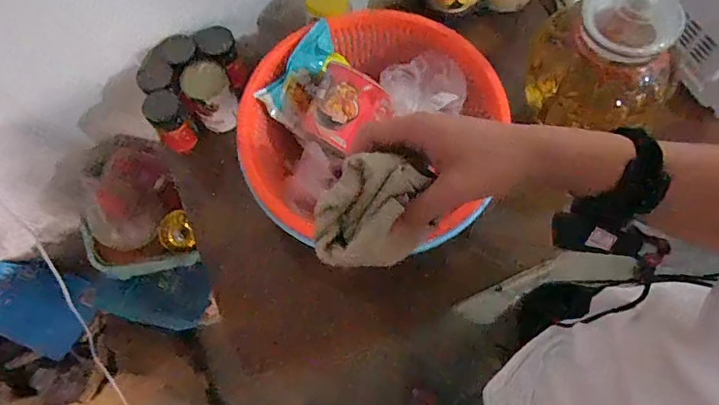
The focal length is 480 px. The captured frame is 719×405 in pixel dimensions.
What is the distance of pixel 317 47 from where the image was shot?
753mm

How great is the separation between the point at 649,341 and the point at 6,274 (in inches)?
52.97

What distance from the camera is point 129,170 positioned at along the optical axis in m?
0.93

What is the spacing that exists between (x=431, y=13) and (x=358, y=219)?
0.70 m

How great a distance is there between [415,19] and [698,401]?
0.62 meters

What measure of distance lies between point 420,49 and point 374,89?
5.71 inches

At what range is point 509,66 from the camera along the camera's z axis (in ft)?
3.46

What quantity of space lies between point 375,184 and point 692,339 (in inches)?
9.89

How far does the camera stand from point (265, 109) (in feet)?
2.38

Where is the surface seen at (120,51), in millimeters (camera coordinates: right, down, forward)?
(-419, -265, 844)

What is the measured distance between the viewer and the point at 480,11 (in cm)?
93.9

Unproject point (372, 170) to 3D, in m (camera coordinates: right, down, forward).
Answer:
(0.009, -0.023, 0.345)

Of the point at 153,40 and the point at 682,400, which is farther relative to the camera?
the point at 153,40

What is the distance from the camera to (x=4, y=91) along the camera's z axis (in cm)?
78.9

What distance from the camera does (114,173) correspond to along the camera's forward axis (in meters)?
0.91

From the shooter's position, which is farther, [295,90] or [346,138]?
[295,90]

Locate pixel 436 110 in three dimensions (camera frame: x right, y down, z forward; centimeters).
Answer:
(10.8, -13.0, 67.6)

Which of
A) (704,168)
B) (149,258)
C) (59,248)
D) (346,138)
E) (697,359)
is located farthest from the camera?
(59,248)

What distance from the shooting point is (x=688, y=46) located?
2.642 ft

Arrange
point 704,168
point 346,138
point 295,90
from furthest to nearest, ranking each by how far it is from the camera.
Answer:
point 295,90 > point 346,138 > point 704,168

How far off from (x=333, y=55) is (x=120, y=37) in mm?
382

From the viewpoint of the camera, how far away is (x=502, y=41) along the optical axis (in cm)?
100.4
